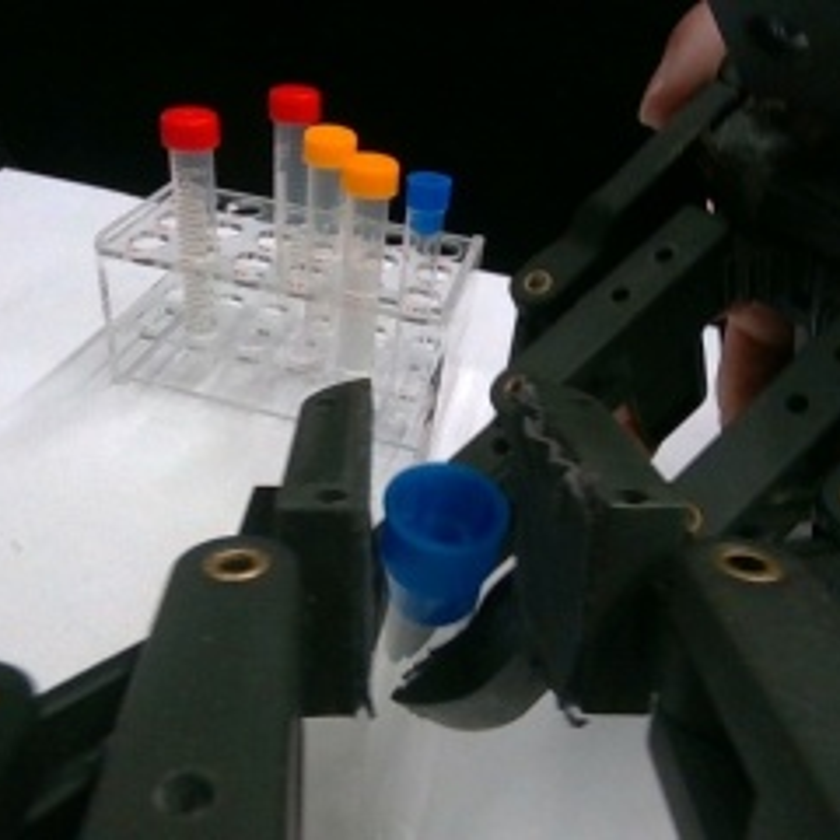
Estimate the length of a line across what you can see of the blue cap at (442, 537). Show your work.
Physical size ≈ 2.4 cm
Edge pixels: (429, 625), (454, 462)
Apparent size = sqrt((454 - 429)^2 + (625 - 462)^2) = 165 px
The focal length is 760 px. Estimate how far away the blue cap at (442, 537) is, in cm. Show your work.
Depth = focal length * physical size / apparent size = 760 * 2.4 / 165 = 11.1 cm
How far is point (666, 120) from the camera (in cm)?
14.2
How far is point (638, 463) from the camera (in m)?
0.08
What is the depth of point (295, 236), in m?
0.35
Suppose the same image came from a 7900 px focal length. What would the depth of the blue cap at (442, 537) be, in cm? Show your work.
Depth = focal length * physical size / apparent size = 7900 * 2.4 / 165 = 114.9 cm
